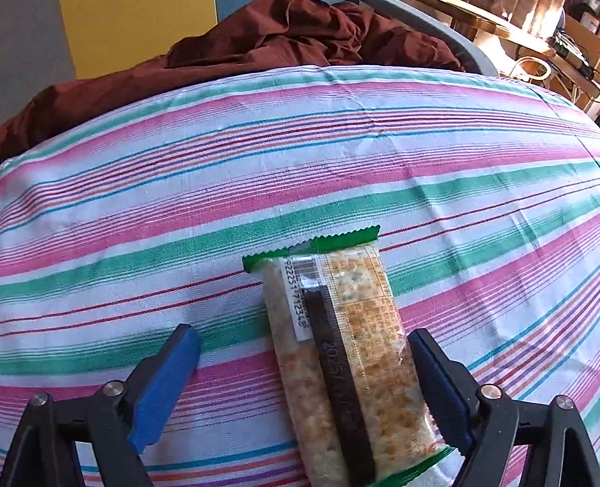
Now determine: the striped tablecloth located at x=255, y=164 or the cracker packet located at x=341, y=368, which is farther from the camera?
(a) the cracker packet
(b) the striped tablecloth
b
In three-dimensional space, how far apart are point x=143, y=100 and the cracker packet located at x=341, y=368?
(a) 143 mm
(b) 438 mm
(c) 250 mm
c
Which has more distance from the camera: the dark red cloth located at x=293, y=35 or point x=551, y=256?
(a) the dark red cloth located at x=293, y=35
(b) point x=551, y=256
a
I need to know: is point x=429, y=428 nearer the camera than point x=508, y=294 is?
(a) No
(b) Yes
b
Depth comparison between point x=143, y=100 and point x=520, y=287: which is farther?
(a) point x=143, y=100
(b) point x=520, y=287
a
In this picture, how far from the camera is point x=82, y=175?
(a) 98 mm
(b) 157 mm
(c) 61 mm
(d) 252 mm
b
